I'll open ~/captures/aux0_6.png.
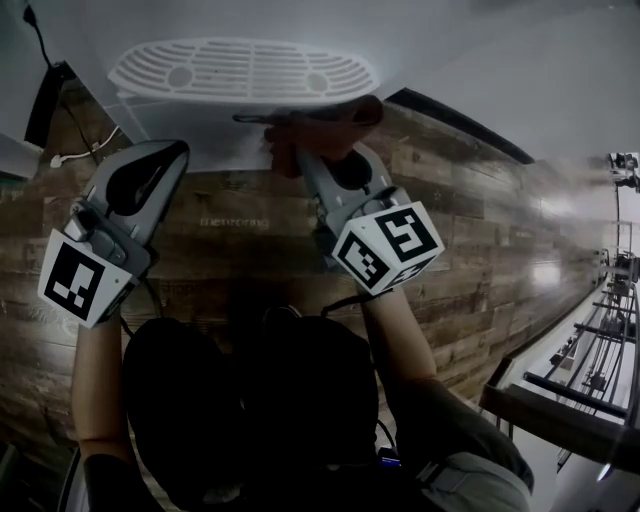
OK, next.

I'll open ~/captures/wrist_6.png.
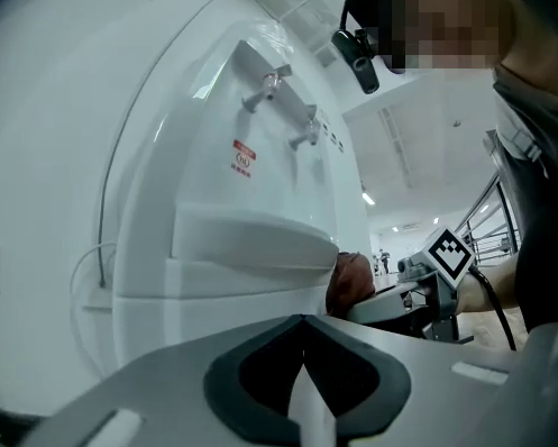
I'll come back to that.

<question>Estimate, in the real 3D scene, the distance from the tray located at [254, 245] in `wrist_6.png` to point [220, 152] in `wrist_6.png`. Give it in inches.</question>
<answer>Somewhere around 4.4 inches.</answer>
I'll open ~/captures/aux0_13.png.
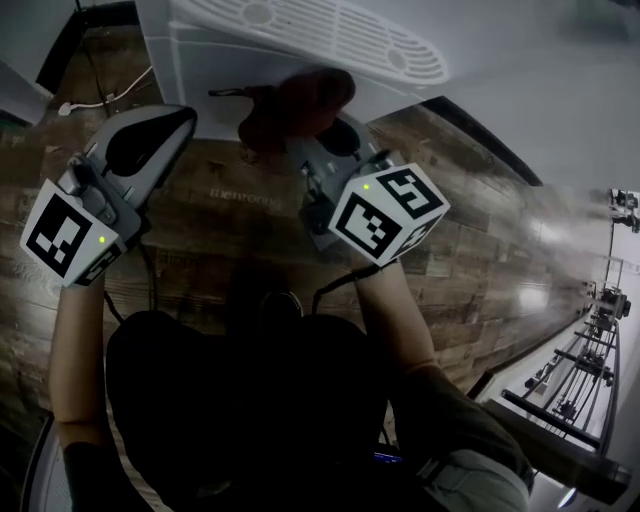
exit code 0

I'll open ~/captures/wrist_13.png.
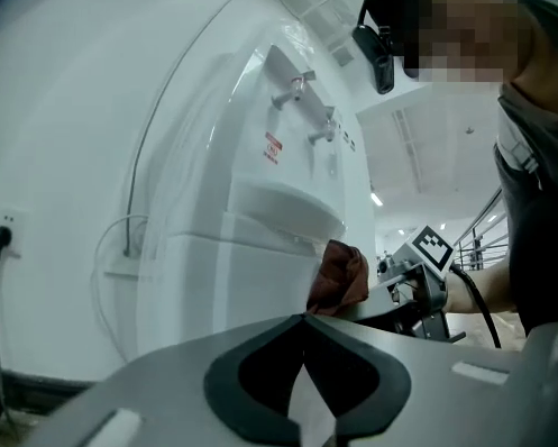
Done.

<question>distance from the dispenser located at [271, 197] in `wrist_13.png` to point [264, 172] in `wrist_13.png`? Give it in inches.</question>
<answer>Close to 3.0 inches.</answer>
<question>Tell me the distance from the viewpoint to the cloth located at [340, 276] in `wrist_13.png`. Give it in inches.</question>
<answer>The cloth located at [340, 276] in `wrist_13.png` sits about 6.3 inches away.</answer>
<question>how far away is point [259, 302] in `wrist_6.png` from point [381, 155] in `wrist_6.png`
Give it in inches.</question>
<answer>The distance is about 196.1 inches.</answer>
